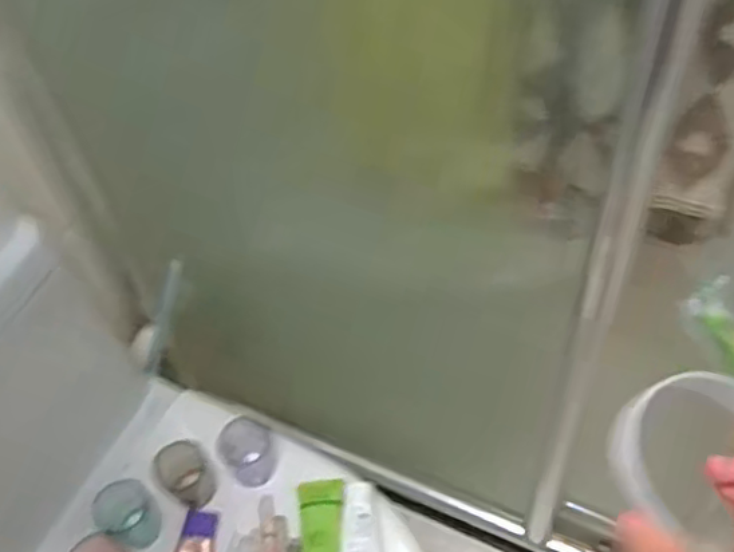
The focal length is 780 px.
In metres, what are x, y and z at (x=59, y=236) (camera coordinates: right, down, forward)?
(-0.452, -0.058, 1.141)

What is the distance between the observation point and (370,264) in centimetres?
161.7

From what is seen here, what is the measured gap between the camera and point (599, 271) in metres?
0.711

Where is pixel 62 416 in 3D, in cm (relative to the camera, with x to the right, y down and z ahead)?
(-50.9, 23.4, 129.5)

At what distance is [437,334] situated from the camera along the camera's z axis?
1.684 metres

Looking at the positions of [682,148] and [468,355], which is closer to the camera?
[682,148]

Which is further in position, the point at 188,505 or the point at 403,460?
the point at 403,460

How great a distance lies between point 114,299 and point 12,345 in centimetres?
18.1

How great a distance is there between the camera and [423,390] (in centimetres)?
171.2

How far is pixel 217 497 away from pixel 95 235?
0.504m

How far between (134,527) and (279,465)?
7.29 inches

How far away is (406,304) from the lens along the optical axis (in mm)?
1668

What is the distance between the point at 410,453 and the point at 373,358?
23.6 centimetres

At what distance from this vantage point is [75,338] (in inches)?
50.18

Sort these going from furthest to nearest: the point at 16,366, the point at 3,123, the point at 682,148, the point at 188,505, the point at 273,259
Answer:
the point at 273,259 → the point at 16,366 → the point at 3,123 → the point at 188,505 → the point at 682,148

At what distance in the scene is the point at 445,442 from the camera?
172.3cm

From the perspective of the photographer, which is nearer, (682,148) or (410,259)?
(682,148)

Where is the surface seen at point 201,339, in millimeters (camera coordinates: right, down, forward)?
(-329, 126, 1540)

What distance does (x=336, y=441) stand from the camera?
5.668 ft

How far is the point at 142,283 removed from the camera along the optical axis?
4.376ft

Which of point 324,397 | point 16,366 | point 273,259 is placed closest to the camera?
point 16,366

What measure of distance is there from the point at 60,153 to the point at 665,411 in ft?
2.933

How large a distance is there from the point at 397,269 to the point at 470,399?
33.7 cm
